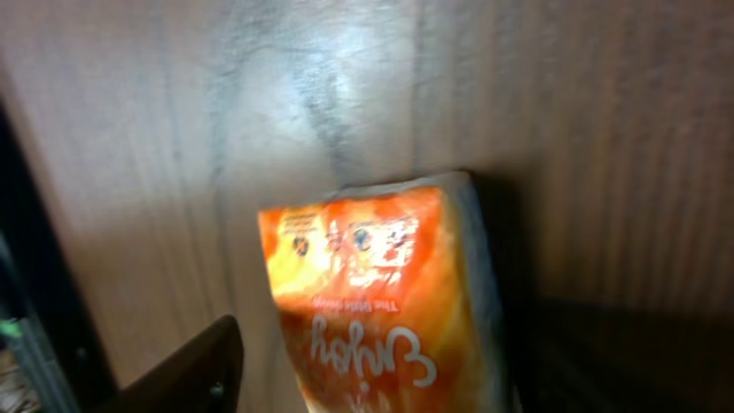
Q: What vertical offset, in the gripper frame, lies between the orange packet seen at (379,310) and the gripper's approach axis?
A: Up: 2.2 centimetres.
